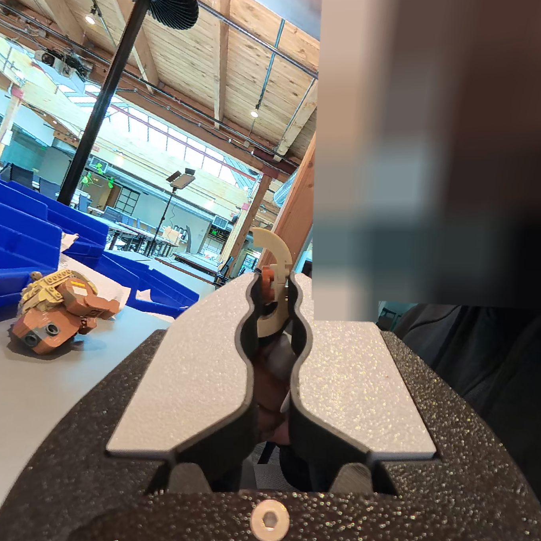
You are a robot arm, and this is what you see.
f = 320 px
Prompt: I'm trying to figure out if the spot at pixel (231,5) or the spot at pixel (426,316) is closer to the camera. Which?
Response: the spot at pixel (426,316)

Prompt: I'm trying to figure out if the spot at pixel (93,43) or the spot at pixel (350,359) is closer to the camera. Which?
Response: the spot at pixel (350,359)

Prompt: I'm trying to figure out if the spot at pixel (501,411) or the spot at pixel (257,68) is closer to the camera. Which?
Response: the spot at pixel (501,411)

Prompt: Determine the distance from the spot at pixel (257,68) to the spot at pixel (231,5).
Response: 861 mm

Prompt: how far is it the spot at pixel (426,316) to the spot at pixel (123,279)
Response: 697 mm

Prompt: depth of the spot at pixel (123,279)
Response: 791 mm

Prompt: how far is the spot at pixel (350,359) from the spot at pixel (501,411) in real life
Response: 208 mm

